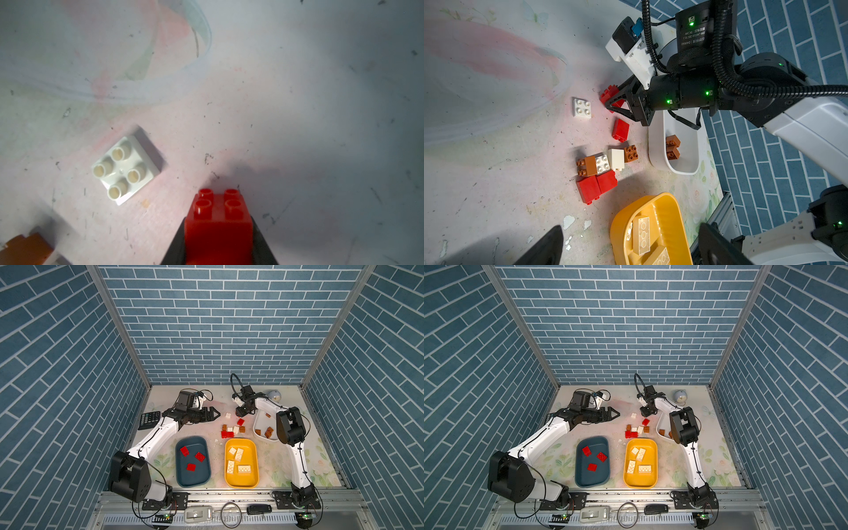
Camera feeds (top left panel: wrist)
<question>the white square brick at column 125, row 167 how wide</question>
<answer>37 millimetres</answer>
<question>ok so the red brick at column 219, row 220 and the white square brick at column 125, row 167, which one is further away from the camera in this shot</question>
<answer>the white square brick</answer>
